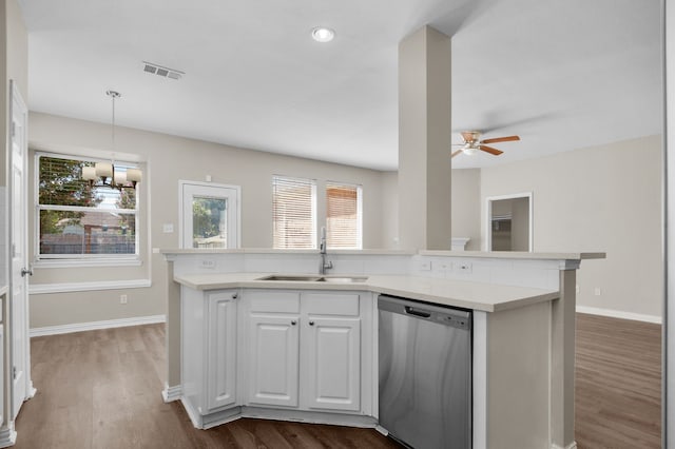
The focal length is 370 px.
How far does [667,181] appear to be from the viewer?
858 millimetres

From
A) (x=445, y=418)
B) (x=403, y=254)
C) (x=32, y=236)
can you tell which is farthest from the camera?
(x=32, y=236)

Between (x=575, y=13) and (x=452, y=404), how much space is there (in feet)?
8.58

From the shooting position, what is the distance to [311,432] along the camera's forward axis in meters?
2.21

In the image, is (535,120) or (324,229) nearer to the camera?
(324,229)

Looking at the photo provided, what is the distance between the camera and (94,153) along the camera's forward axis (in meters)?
4.86

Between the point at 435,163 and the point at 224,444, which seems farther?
the point at 435,163

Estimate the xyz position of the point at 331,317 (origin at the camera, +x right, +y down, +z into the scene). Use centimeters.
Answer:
(-4, 57, 225)

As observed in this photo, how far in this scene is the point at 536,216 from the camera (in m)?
6.46

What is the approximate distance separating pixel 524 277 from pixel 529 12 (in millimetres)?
1796

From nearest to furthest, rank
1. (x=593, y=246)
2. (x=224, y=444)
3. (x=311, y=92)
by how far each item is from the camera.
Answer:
(x=224, y=444) < (x=311, y=92) < (x=593, y=246)

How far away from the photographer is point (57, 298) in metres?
4.55

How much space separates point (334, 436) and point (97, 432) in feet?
4.63

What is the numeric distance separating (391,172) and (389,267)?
224 inches

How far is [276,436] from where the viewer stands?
2160 mm

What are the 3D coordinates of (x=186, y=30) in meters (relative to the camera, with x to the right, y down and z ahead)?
(-1.11, -1.43, 2.72)

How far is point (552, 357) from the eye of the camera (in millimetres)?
1948

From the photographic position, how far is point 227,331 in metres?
2.32

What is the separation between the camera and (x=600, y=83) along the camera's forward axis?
3568mm

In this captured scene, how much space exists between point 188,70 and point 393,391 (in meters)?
3.12

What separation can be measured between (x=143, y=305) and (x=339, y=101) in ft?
12.4

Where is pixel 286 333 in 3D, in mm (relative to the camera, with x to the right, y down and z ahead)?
(-317, 677, 2295)

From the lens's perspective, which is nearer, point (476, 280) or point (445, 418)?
point (445, 418)
